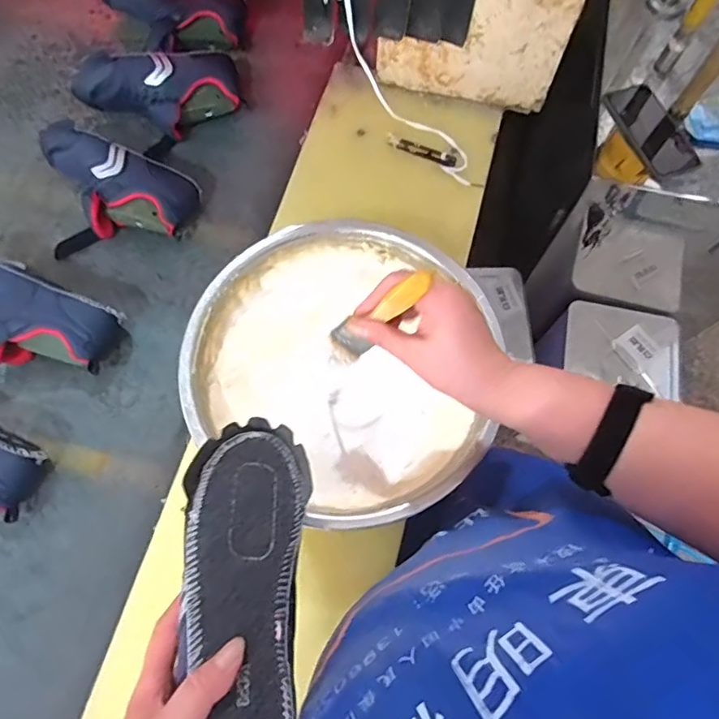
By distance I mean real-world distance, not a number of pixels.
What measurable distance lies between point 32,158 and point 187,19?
33.3cm

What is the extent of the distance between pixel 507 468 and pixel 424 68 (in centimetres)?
58.6

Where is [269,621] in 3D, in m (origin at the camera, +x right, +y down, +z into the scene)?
(-0.059, 0.173, 0.351)

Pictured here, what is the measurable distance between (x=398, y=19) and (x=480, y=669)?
0.759 meters

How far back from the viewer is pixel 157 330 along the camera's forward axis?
0.724m

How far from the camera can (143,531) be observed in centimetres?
63.9

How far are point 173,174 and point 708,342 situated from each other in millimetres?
1491

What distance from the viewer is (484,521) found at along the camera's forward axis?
465 millimetres

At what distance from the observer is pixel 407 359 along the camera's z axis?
0.418 meters

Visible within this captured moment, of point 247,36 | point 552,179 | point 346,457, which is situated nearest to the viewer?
point 346,457

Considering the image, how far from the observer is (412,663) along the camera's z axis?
0.268 m

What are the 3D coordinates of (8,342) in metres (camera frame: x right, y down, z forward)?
(-0.437, -0.021, 0.660)

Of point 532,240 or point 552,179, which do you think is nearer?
point 552,179

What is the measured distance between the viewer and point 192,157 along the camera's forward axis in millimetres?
834

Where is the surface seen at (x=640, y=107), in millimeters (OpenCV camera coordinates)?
(516, -462, 974)

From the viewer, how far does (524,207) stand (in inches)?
57.51

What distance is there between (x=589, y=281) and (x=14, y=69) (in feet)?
3.751

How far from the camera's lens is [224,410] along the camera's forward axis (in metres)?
0.584

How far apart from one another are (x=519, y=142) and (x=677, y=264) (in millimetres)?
502

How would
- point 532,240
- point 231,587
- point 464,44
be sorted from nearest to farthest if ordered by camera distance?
point 231,587
point 464,44
point 532,240

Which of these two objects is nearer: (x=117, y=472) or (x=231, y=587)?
(x=231, y=587)

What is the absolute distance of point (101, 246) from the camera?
0.762m

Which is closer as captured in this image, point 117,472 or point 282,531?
point 282,531
